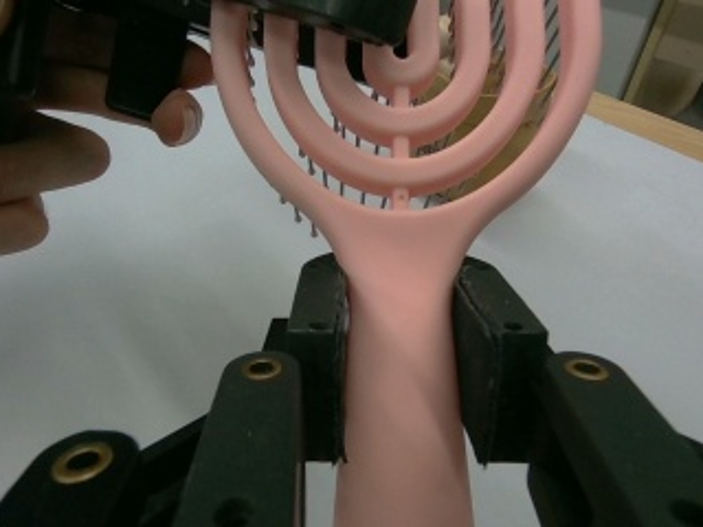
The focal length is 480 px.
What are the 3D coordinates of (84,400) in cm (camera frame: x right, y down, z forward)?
(-11.5, 5.9, 20.5)

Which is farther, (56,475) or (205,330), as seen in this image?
(205,330)

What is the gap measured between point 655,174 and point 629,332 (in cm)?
15.9

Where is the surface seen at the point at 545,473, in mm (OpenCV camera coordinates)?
(29, 31, 70)

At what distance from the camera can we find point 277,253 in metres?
0.27

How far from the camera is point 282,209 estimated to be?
30.2cm

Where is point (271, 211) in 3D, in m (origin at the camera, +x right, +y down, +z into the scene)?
(-0.050, -0.032, 0.300)

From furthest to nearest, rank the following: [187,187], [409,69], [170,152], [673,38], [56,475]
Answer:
[673,38] > [170,152] > [187,187] > [409,69] > [56,475]

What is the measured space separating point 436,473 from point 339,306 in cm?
3.3

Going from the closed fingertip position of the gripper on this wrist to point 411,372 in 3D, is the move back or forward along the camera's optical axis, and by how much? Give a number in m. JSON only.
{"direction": "back", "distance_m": 0.027}

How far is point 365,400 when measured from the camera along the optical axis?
0.09 meters

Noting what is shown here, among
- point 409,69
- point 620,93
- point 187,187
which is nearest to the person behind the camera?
point 409,69

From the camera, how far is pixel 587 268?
0.868 feet

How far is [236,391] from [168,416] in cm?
15.7

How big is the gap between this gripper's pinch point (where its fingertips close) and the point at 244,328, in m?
0.14

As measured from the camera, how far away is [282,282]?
0.841ft

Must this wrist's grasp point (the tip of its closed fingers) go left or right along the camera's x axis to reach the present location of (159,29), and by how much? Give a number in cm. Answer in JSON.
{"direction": "left", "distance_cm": 7.0}

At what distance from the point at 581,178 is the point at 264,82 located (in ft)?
0.93

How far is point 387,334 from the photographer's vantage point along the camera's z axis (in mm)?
88

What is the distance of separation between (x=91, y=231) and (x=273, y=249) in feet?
0.37

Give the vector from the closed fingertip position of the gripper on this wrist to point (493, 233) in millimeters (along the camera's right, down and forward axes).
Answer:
(76, -26, 174)

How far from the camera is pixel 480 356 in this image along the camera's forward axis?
0.256ft

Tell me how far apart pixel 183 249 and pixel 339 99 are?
0.688 ft

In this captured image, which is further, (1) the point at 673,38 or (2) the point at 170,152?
(1) the point at 673,38

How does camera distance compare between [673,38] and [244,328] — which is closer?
[244,328]

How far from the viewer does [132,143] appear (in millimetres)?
359

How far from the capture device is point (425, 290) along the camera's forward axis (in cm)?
8.9
